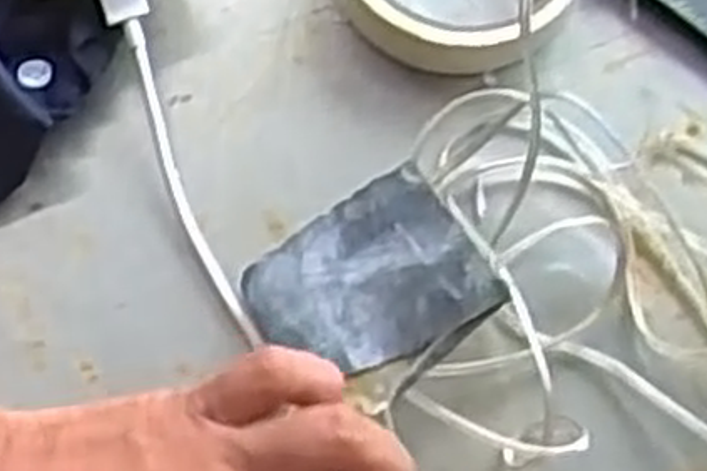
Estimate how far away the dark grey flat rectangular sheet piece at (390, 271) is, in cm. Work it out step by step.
Edges: (270, 344), (458, 218)
Actual size ≈ 7.3 cm
Size in the image = √((458 - 270)² + (344 - 218)²) = 226 px
Focal length ≈ 1250 px
Distance = focal length × actual size / size in the image = 1250 × 7.3 / 226 = 40.4 cm
